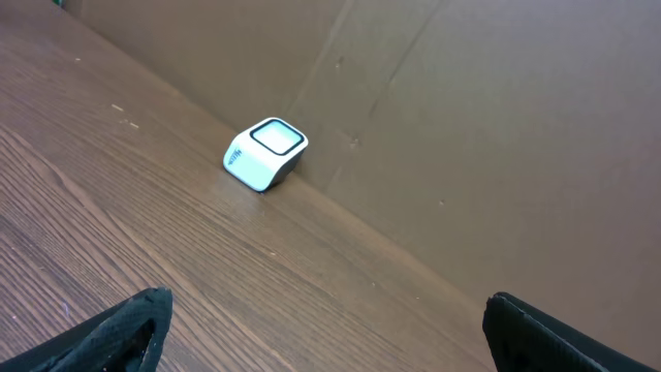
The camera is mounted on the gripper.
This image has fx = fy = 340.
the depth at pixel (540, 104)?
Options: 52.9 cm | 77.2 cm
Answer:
52.9 cm
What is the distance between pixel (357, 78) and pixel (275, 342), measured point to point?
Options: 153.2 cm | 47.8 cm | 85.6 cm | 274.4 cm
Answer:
47.8 cm
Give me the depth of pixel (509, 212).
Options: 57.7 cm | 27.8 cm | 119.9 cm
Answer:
57.7 cm
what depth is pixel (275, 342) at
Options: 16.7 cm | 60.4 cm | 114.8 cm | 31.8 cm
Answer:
31.8 cm
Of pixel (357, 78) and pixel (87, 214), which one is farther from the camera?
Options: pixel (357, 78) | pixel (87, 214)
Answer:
pixel (357, 78)
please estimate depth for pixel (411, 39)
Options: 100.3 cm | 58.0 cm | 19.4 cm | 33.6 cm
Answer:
58.0 cm
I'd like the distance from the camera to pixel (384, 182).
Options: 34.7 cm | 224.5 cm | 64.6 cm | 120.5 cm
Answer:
64.6 cm
